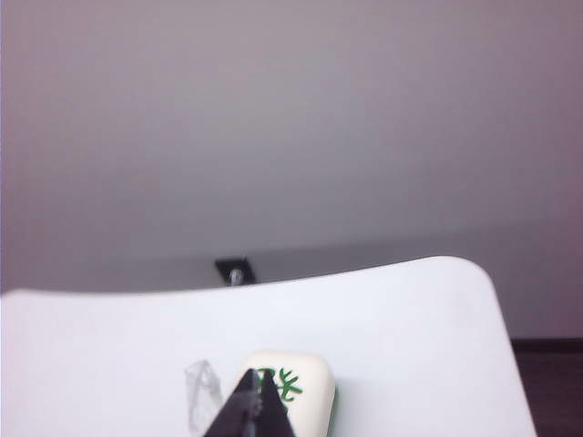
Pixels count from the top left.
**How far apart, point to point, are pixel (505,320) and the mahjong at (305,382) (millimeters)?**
833 mm

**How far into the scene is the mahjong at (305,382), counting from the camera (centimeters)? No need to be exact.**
34 cm

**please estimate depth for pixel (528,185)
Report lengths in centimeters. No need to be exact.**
75 cm

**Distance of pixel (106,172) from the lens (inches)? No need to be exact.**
34 in

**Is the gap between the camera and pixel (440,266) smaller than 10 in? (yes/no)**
no

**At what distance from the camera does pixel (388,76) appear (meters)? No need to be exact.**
0.67 m

